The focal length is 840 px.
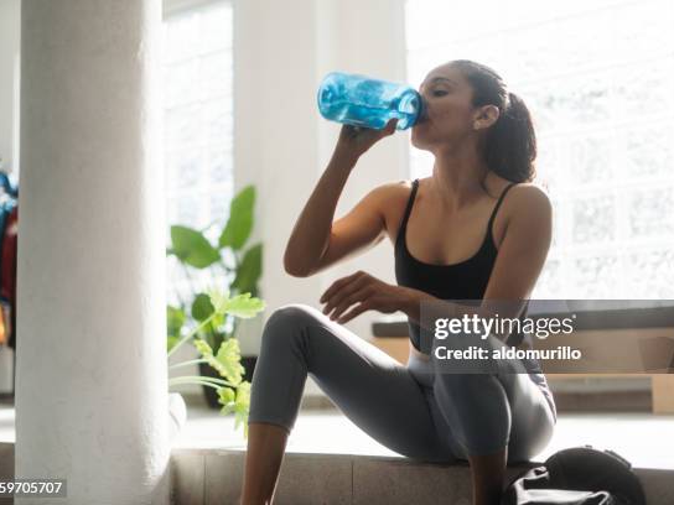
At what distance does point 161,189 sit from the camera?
208cm

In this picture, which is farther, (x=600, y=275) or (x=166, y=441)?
(x=600, y=275)

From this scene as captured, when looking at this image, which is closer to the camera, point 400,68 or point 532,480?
point 532,480

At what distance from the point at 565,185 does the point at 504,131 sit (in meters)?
2.42

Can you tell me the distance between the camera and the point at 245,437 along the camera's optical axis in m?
2.37

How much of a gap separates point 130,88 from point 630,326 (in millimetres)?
2086

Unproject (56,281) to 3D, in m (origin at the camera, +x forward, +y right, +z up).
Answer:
(1.92, -0.64, -0.07)

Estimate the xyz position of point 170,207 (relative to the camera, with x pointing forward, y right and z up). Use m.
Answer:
(5.27, -1.04, 0.28)

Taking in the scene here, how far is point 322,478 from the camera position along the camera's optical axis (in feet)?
6.35

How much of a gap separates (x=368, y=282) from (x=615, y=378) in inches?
98.0

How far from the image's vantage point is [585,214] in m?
3.93

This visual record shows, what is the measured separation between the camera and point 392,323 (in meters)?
3.87

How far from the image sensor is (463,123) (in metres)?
1.67

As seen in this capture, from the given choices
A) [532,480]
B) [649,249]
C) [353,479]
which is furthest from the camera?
[649,249]

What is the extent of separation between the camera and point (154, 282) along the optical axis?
203cm

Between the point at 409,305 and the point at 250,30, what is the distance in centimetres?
339

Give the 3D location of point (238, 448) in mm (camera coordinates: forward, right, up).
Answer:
(2159, -253, -505)

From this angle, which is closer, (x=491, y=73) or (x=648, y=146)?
(x=491, y=73)

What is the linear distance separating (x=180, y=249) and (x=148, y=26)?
247 centimetres

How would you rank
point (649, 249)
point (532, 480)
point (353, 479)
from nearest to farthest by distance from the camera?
point (532, 480) → point (353, 479) → point (649, 249)

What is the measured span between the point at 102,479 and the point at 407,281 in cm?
85

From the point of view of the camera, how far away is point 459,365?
1410mm

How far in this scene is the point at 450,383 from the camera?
55.9 inches
